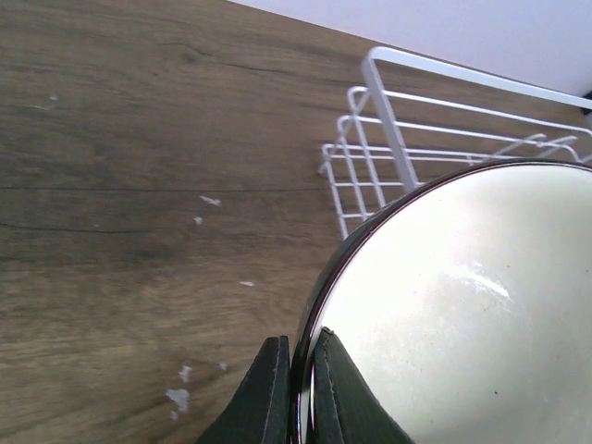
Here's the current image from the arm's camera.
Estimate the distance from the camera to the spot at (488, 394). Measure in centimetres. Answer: 12.9
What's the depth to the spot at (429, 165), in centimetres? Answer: 41.9
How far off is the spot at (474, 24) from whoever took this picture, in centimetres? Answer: 48.2
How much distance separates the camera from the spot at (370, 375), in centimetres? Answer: 11.7
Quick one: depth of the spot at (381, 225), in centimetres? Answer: 9.5
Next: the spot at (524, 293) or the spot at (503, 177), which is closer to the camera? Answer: spot at (503, 177)
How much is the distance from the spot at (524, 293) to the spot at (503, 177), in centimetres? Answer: 4.9
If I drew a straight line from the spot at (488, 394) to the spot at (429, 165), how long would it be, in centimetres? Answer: 32.9
